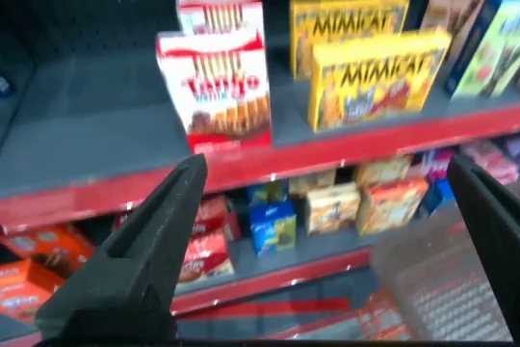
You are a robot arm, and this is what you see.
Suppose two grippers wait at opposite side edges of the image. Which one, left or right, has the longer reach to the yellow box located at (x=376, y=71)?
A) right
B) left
B
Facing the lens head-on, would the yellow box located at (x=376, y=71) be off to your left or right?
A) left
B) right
A
